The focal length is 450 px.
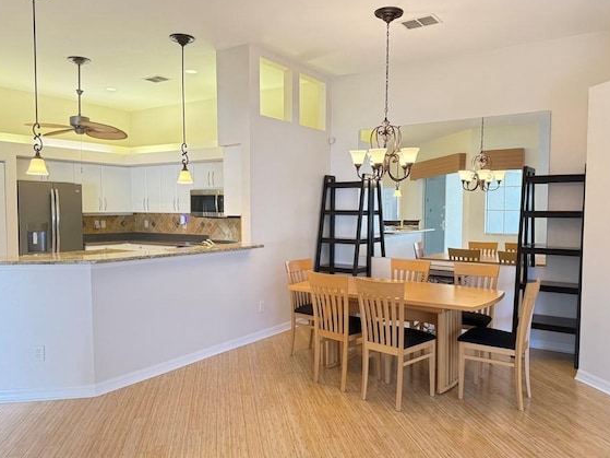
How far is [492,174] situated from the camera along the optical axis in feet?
16.1

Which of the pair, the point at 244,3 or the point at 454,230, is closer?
the point at 244,3

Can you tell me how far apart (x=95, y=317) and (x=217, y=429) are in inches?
54.5

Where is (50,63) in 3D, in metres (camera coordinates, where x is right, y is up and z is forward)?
(-2.94, 1.91, 5.29)

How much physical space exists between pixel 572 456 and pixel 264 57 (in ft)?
14.5

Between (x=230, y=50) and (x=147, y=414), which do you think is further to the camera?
(x=230, y=50)

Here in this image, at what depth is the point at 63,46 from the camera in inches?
186

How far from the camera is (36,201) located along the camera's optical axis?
598cm

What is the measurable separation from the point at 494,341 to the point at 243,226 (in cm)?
278

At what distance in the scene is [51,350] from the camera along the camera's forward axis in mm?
3579

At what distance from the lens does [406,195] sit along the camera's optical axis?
18.8 ft

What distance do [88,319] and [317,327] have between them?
72.4 inches

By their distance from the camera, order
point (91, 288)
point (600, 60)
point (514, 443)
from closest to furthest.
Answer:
point (514, 443)
point (91, 288)
point (600, 60)

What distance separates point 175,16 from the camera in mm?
3975

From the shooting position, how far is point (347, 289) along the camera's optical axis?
3561 millimetres

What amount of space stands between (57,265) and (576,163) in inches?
188

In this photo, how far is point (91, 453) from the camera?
9.05ft

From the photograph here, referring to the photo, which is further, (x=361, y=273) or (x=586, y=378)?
(x=361, y=273)

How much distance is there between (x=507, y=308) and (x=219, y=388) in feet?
10.2

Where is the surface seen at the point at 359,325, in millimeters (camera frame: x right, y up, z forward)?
(466, -819, 3865)

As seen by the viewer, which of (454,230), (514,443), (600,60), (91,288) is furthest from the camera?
(454,230)

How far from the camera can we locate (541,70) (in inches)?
181

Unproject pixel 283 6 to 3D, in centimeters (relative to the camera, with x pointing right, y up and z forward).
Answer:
(-18, 184, 377)
